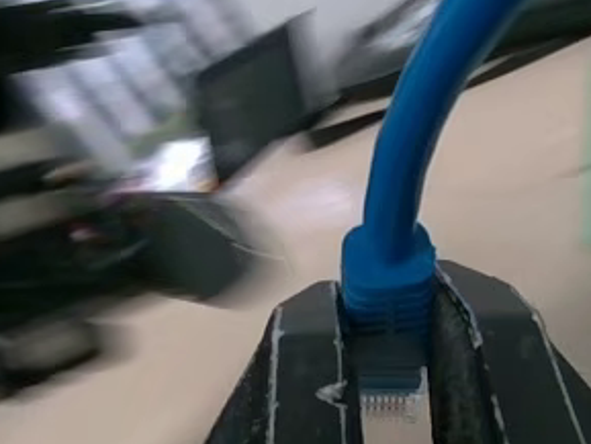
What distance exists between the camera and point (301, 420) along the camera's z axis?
69 mm

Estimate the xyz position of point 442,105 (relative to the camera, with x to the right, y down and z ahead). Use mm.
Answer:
(14, -11, 74)

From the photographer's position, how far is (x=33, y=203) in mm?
213

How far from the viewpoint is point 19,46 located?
0.215 m

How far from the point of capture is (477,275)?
0.288ft

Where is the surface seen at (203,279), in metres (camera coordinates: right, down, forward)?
(-0.023, 0.014, 0.205)

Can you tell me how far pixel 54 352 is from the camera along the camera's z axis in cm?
21.2

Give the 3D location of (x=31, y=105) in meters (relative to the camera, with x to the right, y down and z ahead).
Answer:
(-0.073, -0.032, 0.225)

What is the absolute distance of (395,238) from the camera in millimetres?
87

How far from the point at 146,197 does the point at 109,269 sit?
1.01 inches

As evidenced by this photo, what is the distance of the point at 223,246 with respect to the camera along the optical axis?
0.201m

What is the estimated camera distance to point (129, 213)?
0.221m

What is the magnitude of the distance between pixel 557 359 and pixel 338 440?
22 millimetres

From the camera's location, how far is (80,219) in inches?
8.47
